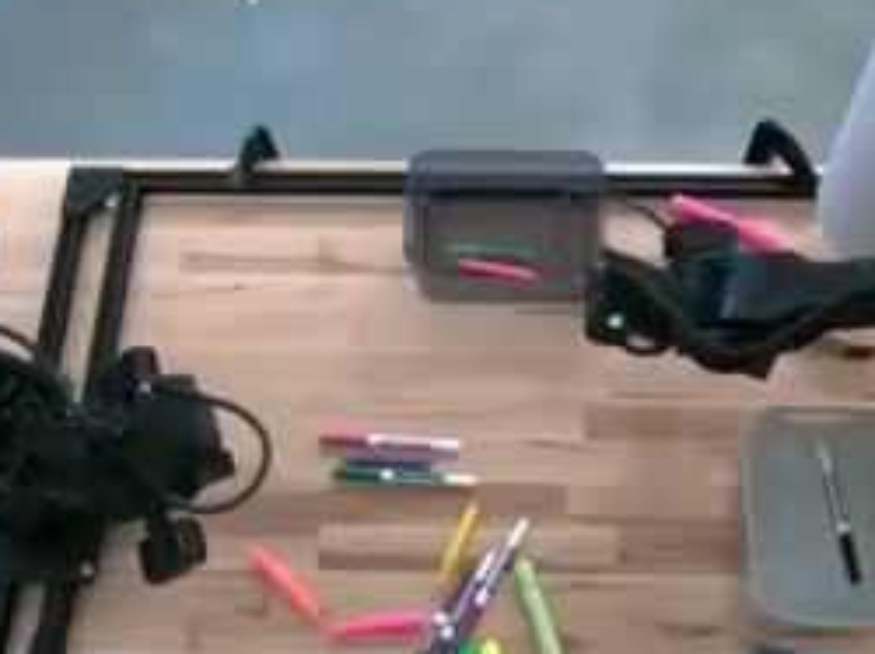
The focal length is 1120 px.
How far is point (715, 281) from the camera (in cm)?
86.9
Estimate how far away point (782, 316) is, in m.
0.798
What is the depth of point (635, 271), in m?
0.857
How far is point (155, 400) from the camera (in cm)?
79.9
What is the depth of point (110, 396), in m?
0.858
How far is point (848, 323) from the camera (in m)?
0.793
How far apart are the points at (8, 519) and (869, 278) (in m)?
0.693
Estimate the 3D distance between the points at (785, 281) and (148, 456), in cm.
45.7
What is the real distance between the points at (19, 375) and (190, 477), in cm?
16.6
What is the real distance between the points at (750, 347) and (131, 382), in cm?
46.7
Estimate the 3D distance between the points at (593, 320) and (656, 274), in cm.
13.5
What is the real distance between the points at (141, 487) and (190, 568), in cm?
10.6
